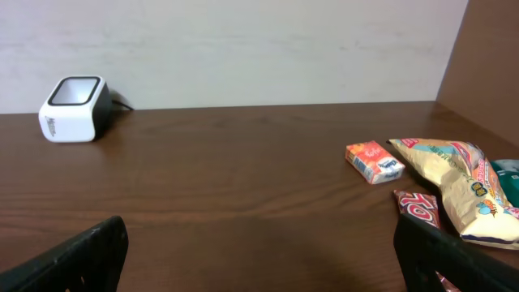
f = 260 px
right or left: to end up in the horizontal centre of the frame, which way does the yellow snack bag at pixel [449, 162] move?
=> Left.
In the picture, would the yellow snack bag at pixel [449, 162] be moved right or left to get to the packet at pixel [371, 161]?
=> Left.
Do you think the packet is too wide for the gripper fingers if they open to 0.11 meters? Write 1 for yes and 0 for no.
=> 0
